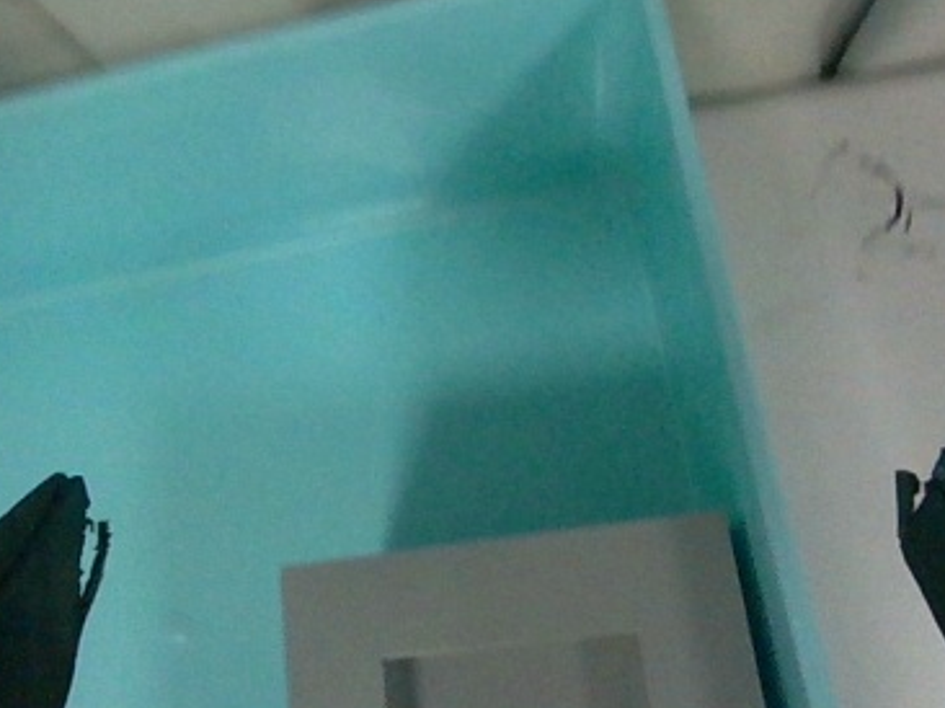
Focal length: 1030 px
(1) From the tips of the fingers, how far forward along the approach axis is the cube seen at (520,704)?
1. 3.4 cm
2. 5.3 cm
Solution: 2.
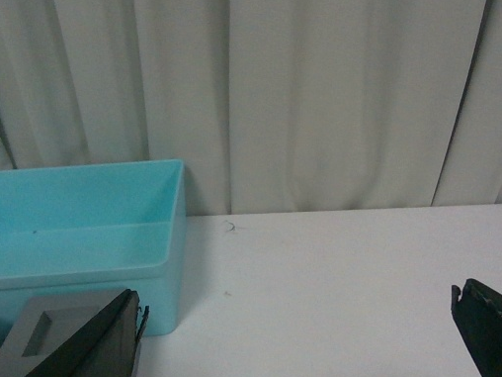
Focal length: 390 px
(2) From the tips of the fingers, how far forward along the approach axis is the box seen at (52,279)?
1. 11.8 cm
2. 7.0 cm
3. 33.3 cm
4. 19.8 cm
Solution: 4.
